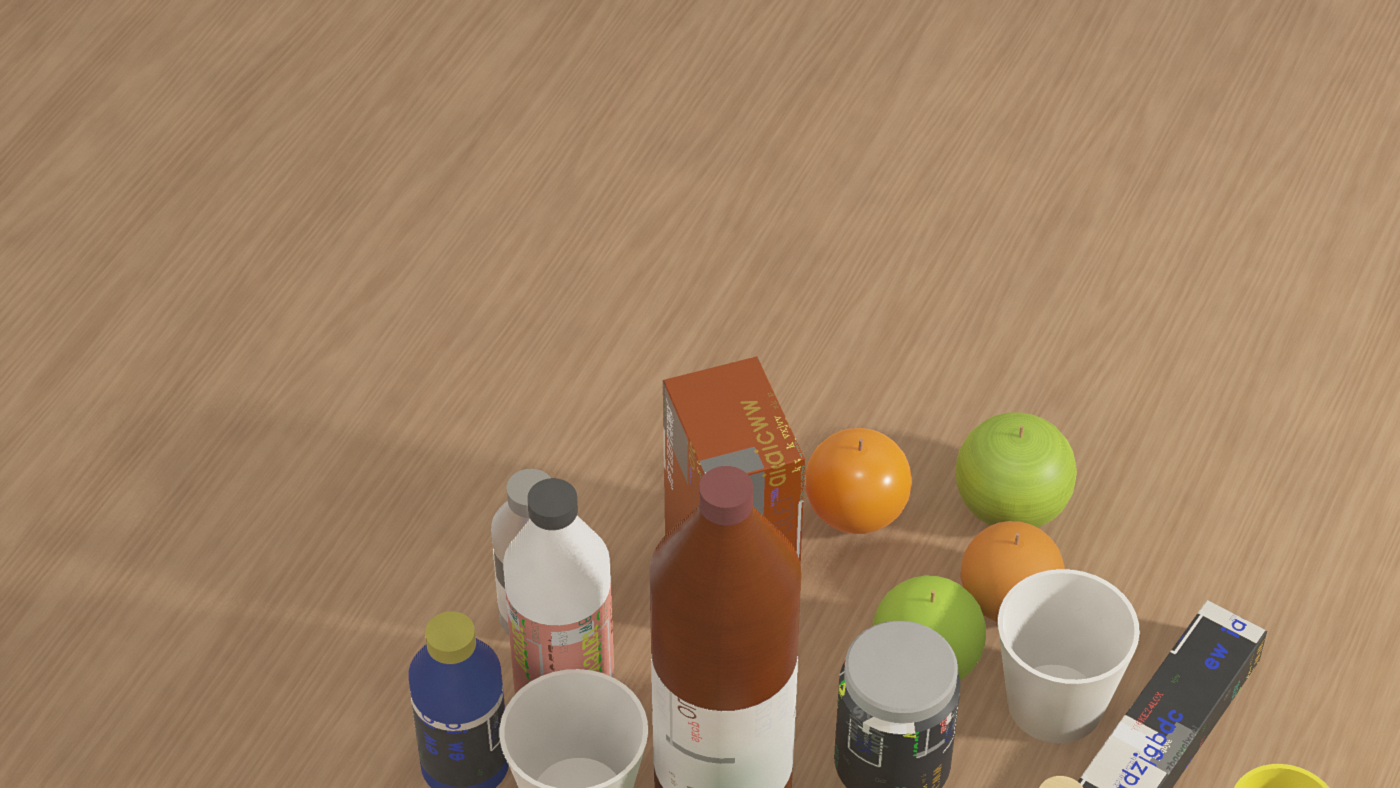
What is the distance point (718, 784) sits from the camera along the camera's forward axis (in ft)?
5.582

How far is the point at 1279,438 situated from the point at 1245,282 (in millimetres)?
151

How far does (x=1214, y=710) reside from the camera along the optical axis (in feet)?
5.879

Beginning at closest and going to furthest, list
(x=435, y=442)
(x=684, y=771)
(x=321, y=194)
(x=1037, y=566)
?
(x=684, y=771)
(x=1037, y=566)
(x=435, y=442)
(x=321, y=194)

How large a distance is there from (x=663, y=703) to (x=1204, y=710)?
14.34 inches

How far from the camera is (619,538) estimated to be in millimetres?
1921

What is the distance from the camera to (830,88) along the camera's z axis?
2216 mm

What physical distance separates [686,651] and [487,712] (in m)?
0.177

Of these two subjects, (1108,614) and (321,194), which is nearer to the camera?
(1108,614)

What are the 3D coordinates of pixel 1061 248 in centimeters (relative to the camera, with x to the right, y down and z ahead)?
(27.2, -11.0, 210.1)

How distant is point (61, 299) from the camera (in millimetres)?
2068

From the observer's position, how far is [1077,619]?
5.961ft

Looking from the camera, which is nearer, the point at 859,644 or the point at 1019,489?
the point at 859,644

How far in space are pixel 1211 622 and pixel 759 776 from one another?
1.101 feet

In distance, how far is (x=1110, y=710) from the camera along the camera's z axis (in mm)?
1828

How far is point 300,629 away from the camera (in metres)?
1.871

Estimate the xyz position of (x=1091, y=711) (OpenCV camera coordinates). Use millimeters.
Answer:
(250, 202, 1780)
